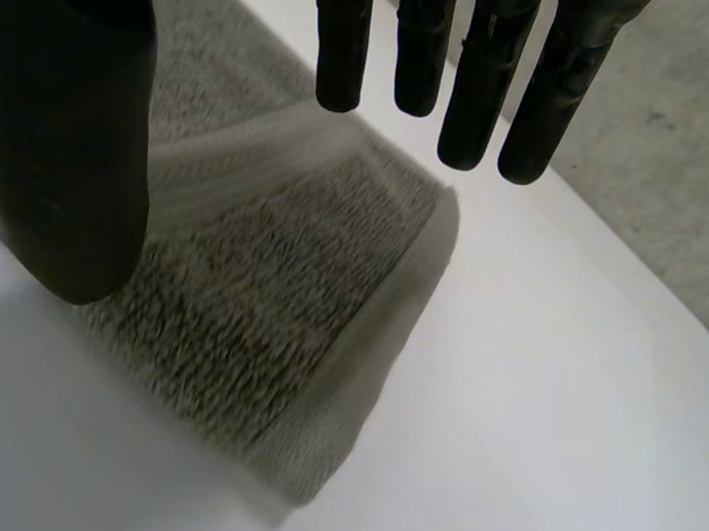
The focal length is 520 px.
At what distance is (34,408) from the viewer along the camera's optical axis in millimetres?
114

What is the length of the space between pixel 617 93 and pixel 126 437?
575 millimetres

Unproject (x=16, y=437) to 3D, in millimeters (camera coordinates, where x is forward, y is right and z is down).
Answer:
(109, -73, 37)

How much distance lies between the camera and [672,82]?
0.519 meters

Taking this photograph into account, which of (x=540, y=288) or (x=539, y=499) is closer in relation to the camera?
(x=539, y=499)

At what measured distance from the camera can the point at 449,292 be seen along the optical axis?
26.6 centimetres

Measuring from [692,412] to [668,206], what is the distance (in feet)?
0.842

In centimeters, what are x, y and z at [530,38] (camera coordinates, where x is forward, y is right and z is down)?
(55.5, 18.8, -24.3)

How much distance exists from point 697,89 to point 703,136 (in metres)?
0.047

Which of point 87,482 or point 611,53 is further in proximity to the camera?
point 611,53

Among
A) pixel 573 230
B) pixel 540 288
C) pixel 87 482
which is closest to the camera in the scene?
pixel 87 482

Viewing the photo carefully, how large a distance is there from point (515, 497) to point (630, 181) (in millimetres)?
461

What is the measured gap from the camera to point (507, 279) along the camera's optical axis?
32.3 cm

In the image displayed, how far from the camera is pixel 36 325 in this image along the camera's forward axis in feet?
0.406

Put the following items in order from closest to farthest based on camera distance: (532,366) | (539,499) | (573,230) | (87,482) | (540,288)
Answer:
(87,482) < (539,499) < (532,366) < (540,288) < (573,230)

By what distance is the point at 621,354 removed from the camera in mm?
367

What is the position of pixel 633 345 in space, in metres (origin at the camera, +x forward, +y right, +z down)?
(0.394, 0.206, 0.059)

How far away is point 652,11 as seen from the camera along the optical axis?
50.4cm

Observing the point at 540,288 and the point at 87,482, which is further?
the point at 540,288

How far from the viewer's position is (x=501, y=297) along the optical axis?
0.301 m

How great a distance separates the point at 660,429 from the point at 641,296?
0.629 ft

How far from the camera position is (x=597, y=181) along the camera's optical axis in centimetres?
58.1
